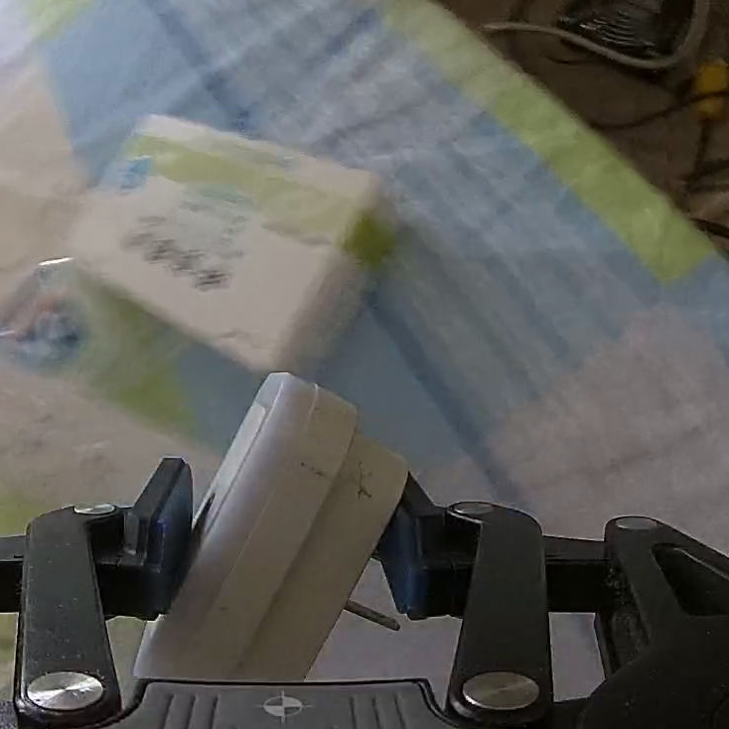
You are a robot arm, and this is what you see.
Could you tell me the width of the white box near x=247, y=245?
7.4cm
